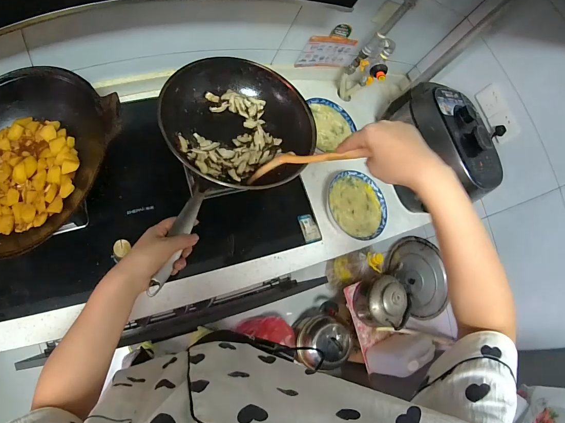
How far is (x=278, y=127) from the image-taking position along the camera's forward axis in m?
0.667

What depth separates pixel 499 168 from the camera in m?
0.721

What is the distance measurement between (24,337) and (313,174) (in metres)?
0.766

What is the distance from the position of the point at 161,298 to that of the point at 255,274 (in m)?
0.202

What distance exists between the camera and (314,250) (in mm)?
729

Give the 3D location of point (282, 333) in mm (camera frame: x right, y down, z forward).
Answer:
(10, 486, 1190)

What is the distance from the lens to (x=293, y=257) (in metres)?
0.703

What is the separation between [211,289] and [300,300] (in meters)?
0.910

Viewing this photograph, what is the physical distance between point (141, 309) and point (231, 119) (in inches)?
17.29

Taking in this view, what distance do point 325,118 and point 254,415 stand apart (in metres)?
0.737

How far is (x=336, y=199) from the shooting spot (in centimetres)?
75.0

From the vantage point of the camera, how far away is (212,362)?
330 millimetres

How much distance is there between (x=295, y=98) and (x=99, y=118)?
407 mm

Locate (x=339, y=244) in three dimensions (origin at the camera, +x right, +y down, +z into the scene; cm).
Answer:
(13.7, 7.8, 75.0)

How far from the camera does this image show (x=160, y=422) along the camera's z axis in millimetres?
190

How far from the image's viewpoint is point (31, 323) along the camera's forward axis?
1.425 feet

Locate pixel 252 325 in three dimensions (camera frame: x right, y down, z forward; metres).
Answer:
(-0.117, 0.472, 1.236)

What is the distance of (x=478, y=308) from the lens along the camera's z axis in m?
0.269
